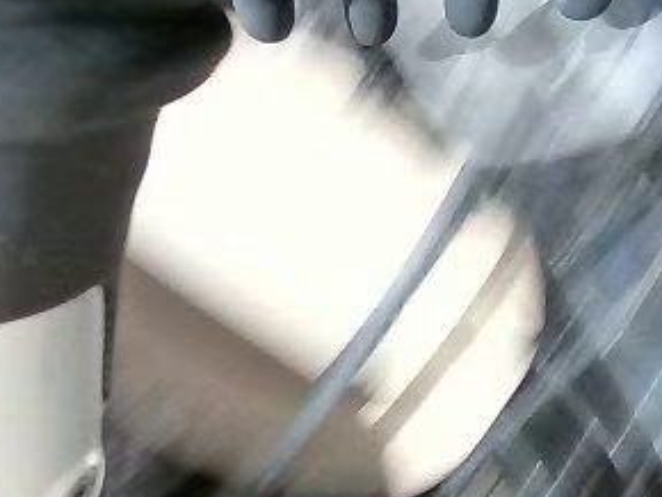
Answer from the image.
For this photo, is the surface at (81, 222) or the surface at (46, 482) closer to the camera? Going with the surface at (81, 222).
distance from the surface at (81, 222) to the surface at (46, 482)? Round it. Straight line: 5 centimeters.
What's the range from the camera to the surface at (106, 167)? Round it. Somewhere near 7 centimeters.
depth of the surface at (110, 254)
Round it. About 8 centimeters.
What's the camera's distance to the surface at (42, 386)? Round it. Roughly 9 centimeters.
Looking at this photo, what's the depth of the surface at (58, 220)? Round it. 7 centimeters from the camera.
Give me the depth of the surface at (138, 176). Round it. About 8 centimeters.
